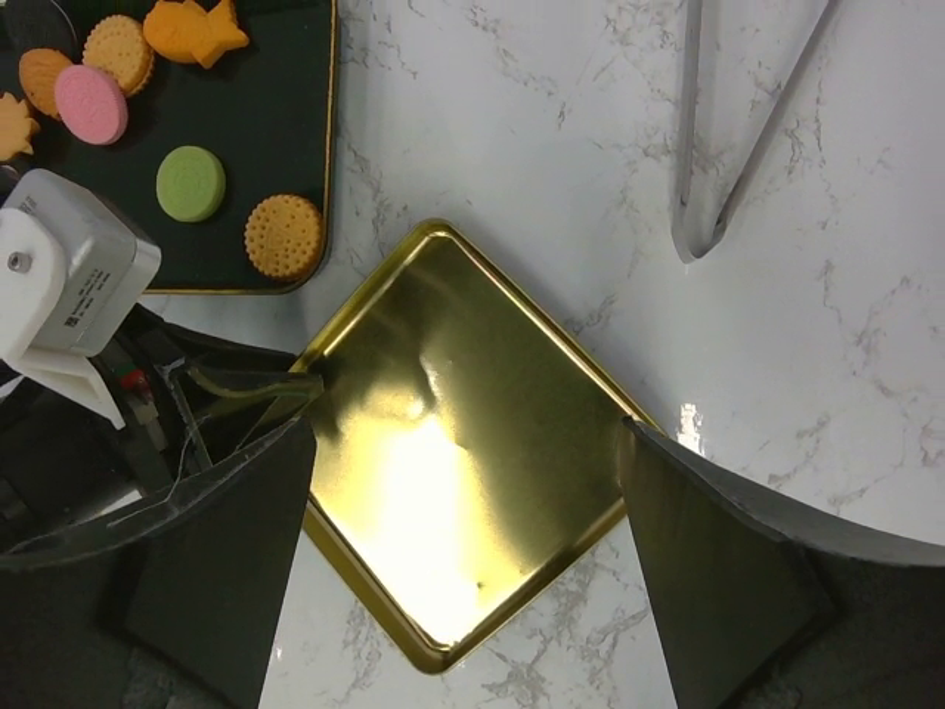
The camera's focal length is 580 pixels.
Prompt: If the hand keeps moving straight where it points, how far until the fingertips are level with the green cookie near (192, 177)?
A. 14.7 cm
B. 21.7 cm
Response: B

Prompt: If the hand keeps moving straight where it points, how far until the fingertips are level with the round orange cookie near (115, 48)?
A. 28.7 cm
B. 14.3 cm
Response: A

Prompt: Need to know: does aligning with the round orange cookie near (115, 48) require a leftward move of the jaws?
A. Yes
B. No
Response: A

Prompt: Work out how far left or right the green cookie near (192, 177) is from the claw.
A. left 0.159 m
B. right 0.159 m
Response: A

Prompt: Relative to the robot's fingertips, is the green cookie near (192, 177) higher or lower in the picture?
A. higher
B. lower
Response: A

